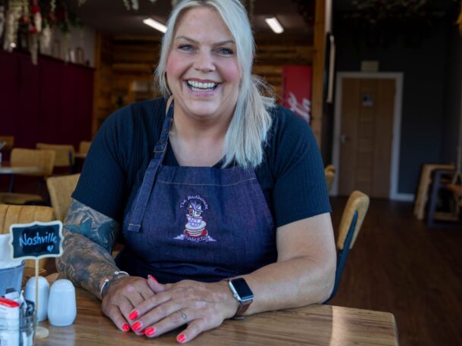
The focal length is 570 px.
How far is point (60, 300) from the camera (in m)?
1.17
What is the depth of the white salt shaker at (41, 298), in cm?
120.1
